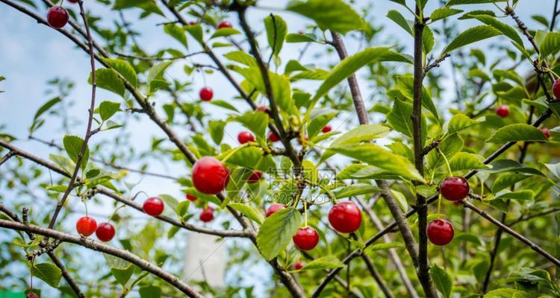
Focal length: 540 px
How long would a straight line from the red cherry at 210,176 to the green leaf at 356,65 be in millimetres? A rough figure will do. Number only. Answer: 97
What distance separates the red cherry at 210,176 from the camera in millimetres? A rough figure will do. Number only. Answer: 287
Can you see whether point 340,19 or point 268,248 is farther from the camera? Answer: point 268,248
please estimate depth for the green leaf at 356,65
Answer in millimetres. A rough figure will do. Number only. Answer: 285
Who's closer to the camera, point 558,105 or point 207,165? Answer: point 207,165
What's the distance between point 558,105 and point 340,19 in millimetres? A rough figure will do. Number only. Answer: 236
